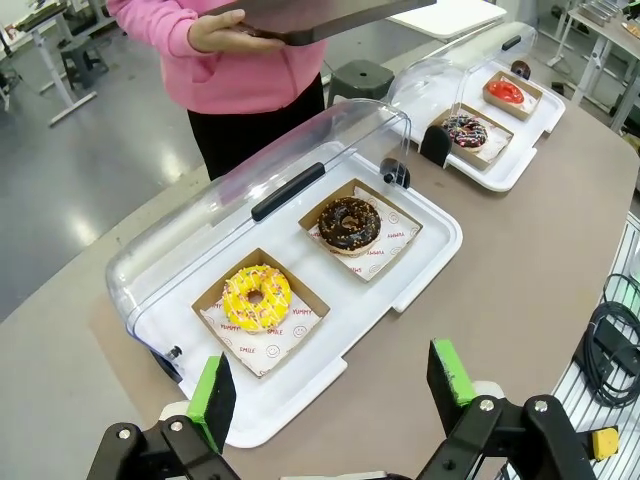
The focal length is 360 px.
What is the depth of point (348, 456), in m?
0.394
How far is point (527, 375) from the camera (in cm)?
43.2
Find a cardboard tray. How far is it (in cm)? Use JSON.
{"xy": [307, 222], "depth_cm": 54.7}
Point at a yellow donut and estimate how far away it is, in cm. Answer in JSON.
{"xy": [254, 317], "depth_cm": 45.9}
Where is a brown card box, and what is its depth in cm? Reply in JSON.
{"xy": [516, 80], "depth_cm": 76.7}
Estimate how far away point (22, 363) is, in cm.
132.1
